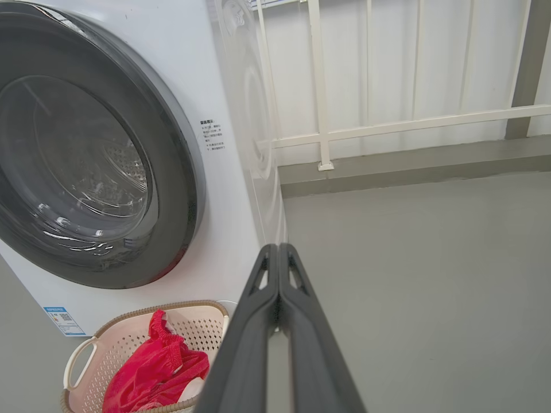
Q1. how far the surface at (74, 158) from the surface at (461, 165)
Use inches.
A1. Approximately 55.4 inches.

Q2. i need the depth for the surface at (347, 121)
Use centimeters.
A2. Approximately 142.7 centimeters.

